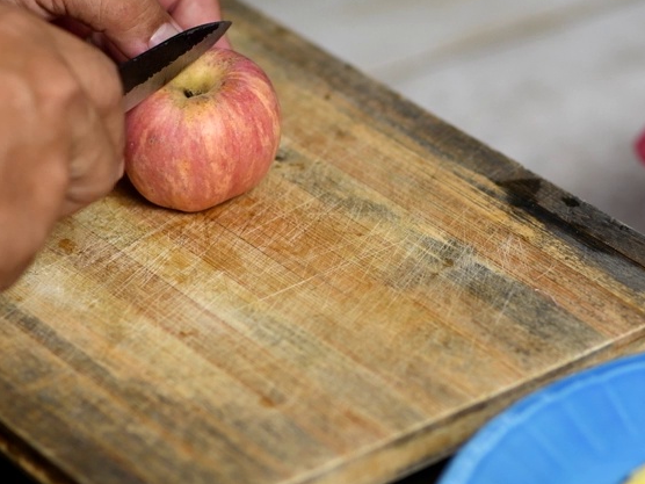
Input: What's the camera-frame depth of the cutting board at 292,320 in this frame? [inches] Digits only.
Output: 35.7
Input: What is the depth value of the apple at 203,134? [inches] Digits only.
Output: 37.6
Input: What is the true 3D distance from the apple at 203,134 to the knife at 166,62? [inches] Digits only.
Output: 1.5
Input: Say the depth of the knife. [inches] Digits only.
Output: 38.2
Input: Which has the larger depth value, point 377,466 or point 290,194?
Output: point 290,194
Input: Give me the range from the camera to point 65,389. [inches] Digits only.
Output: 34.4
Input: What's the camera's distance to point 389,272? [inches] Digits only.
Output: 36.8
